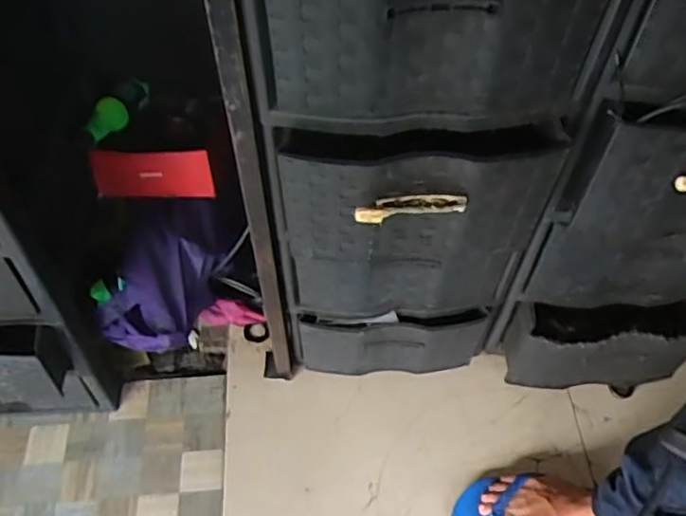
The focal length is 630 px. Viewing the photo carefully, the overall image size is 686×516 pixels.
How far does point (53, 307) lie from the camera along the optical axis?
855 mm

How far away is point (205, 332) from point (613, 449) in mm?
744

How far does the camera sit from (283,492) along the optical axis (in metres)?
1.022

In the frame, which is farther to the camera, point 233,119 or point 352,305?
point 352,305

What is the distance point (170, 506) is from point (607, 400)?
2.478 feet

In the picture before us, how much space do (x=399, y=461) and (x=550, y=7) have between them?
75.4 cm

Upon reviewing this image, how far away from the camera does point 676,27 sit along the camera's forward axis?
0.590 metres

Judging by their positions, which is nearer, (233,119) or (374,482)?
(233,119)

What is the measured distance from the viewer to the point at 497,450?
1059 millimetres

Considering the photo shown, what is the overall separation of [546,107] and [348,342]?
1.641ft

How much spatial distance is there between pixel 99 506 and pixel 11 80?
0.661m

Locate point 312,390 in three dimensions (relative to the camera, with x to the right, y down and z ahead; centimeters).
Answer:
(-5.4, 23.2, 111.4)

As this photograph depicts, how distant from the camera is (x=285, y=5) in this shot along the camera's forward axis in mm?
529

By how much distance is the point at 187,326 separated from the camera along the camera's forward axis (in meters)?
0.943

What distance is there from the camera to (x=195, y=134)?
1.068 meters

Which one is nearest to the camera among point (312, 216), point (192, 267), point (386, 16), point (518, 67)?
point (386, 16)

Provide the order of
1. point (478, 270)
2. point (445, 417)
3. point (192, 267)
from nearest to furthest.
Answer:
point (478, 270), point (192, 267), point (445, 417)

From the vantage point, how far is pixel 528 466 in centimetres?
104.3

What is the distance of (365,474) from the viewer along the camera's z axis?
3.412 feet

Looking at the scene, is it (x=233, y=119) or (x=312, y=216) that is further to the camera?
(x=312, y=216)

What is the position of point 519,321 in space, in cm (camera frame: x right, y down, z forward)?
(28.1, 10.0, 100.8)

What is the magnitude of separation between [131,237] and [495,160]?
22.78 inches

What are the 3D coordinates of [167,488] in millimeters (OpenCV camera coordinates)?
(-283, 372, 1022)
